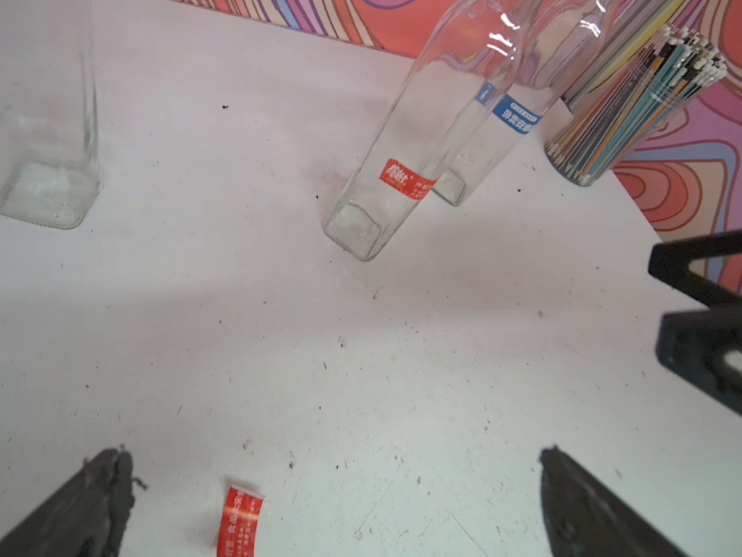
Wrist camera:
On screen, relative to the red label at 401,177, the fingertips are lower.
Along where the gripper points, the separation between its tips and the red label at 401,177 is 21.5 centimetres.
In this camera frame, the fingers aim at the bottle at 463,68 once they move up.
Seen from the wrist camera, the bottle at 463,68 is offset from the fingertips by 7.9 centimetres right.
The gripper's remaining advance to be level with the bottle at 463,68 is 19.3 centimetres.
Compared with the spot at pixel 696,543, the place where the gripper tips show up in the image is higher.
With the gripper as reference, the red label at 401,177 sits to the right.
